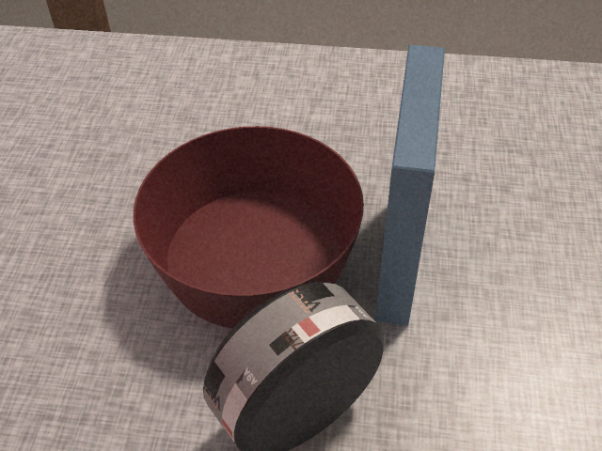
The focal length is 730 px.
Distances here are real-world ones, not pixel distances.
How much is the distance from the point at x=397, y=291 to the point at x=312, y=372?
0.090 m

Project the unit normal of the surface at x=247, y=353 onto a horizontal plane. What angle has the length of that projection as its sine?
35°

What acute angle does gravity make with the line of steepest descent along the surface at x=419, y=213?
0°

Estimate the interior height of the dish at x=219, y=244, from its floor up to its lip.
0.046 m

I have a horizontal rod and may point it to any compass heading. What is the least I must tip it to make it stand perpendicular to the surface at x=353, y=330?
37°

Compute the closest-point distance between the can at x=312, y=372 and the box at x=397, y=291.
0.025 m

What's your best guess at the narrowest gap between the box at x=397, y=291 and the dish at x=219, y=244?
0.013 m

